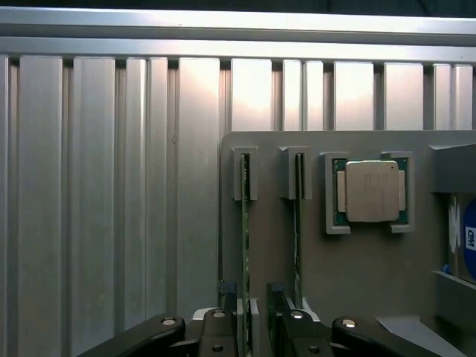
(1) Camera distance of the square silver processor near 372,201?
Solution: 0.205 meters
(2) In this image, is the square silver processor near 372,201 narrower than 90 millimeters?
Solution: yep
